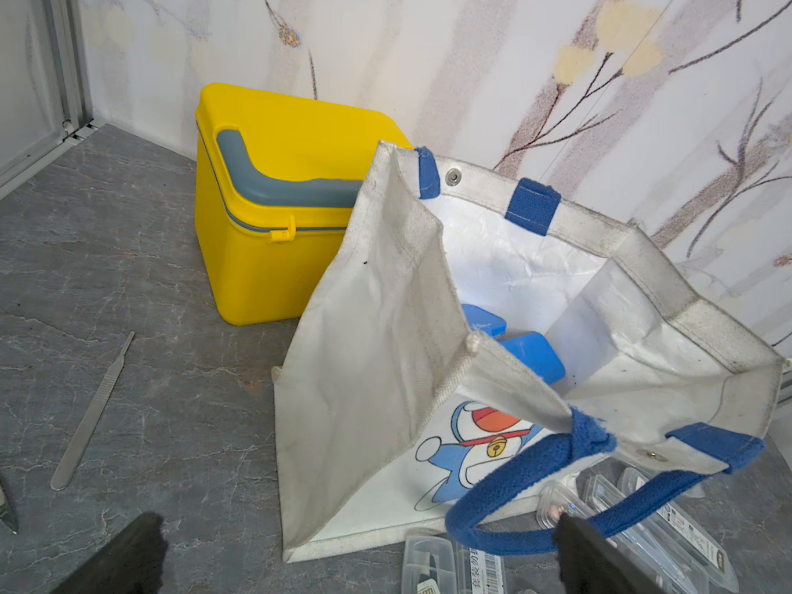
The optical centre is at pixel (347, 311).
With x right, y down, z forward as the camera axes, give the position of the thin metal blade handle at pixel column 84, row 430 relative to the gripper's fingertips in centimeters. [-19.7, 2.9, 18.4]
